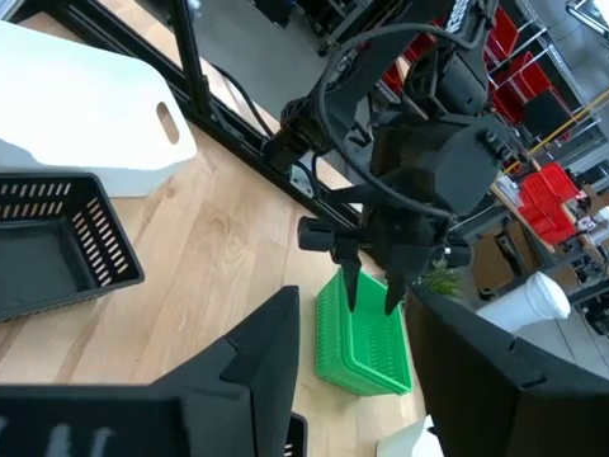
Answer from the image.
what's the in-plane offset to the white basket at (55, 105) from the tool tip's line
Report lengths in cm.
Left by 26.5cm; up by 3.0cm

How far forward, along the gripper's axis, is the white basket at (55, 105) from the tips of the jaws, in cm?
32.2cm

The gripper tips — how far from the black basket at (19, 249), in cm?
33.3cm

